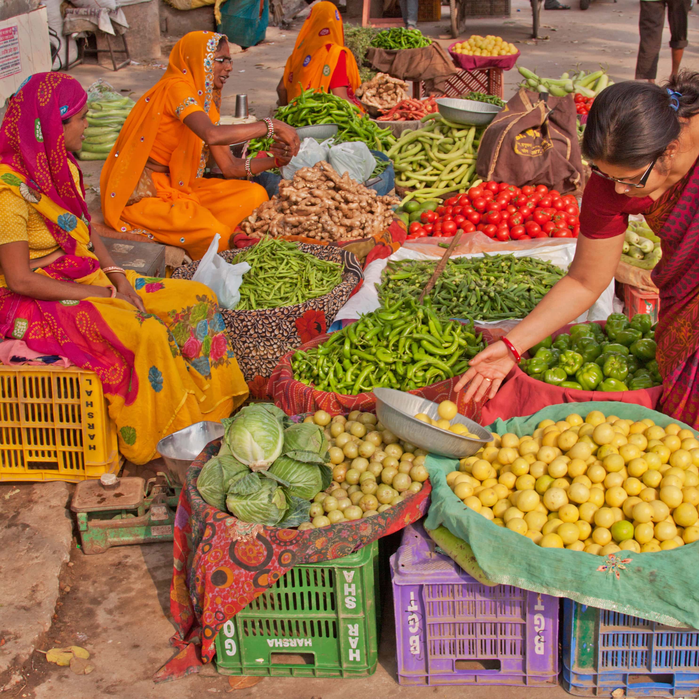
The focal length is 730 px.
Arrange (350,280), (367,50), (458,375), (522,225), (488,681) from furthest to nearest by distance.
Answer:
(367,50) → (522,225) → (350,280) → (458,375) → (488,681)

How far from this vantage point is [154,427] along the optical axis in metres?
3.54

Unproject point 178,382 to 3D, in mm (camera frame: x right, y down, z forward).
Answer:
(-822, 159, 3518)

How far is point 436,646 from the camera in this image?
247 cm

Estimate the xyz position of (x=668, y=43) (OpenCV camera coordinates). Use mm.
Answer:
(5648, -5419, 12930)

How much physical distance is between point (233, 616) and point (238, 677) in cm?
26

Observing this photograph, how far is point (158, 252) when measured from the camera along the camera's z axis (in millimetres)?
4605

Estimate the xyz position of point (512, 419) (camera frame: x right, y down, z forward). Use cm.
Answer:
(66, 28, 296)

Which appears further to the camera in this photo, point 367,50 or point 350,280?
point 367,50

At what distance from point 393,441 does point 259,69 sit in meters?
10.4

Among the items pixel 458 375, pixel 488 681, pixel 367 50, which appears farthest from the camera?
pixel 367 50

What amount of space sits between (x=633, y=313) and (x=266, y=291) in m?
2.20

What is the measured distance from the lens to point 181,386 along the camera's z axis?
354 cm

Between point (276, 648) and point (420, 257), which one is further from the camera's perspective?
point (420, 257)

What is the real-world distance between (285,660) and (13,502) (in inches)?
64.0

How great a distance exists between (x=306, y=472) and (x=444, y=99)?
177 inches

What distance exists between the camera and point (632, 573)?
2188 millimetres

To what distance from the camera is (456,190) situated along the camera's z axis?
5859 mm

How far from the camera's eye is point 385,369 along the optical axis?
3.36 metres

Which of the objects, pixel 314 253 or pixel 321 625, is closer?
pixel 321 625

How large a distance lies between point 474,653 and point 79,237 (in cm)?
259

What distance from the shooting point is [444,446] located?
2680 millimetres

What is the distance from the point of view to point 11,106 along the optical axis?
3281mm
